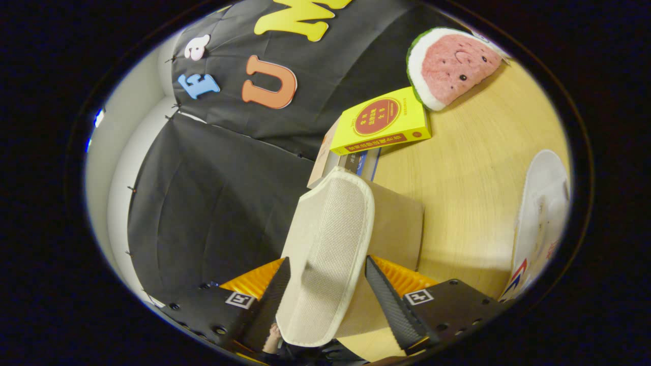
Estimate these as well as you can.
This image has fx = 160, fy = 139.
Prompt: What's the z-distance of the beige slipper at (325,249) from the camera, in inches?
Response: 4.8 in or so.

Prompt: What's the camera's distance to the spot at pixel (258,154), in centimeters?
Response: Around 95.4 cm.

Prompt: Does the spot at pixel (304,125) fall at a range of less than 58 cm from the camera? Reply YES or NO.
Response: NO.

